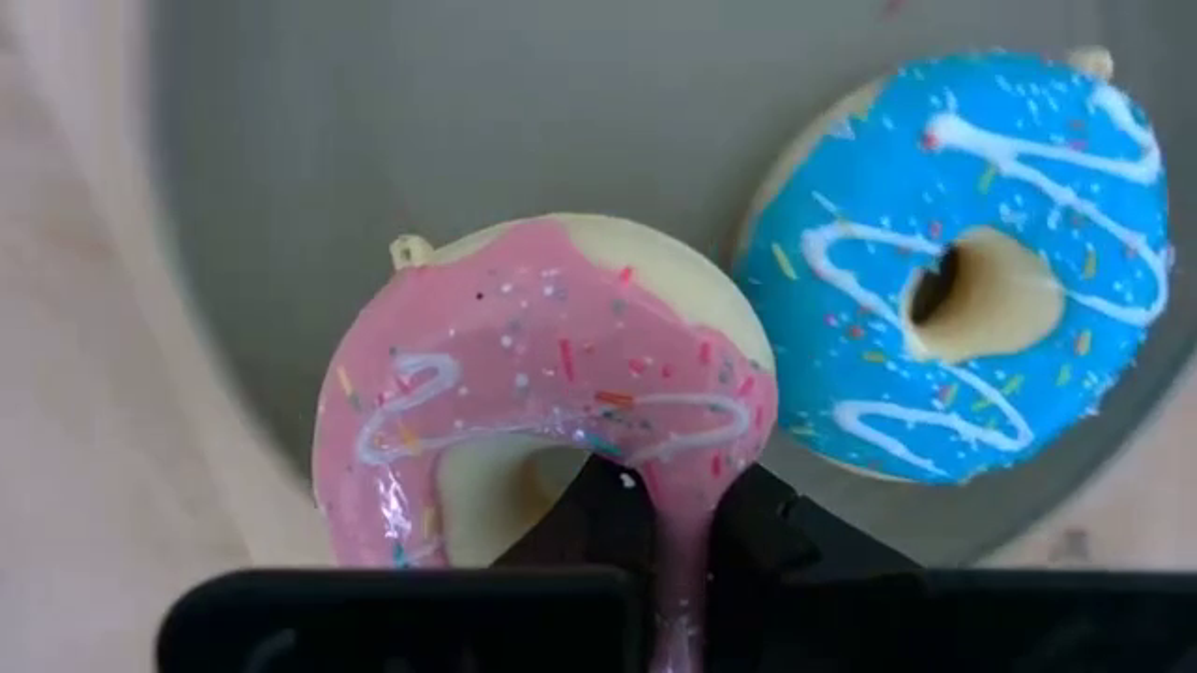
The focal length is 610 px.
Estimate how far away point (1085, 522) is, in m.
0.164
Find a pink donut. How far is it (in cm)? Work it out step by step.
Location: (517, 337)
Opposite edges: (341, 344), (735, 476)
Size in the image = √((735 - 341)² + (476 - 344)²) = 416 px
Physical size ≈ 5.9 cm
Distance from the camera = focal length × physical size / size in the image = 610 × 5.9 / 416 = 8.7 cm
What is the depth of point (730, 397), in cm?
7.9
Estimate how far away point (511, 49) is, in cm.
11.0
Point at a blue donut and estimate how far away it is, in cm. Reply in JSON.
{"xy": [995, 141], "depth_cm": 9.6}
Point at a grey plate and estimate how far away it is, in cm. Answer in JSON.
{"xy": [371, 120], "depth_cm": 11.2}
